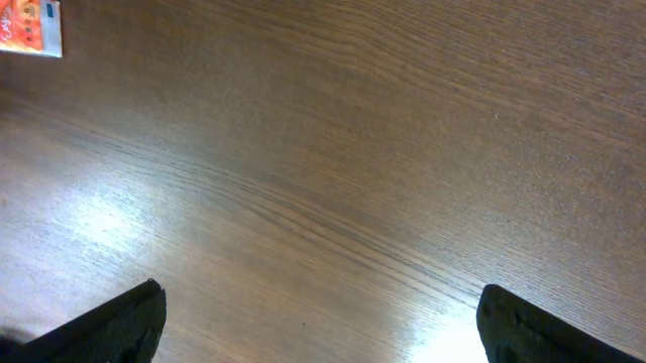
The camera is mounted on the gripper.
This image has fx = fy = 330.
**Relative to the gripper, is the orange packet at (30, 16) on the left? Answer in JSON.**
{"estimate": true}

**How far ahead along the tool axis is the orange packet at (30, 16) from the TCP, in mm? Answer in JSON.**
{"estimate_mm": 268}

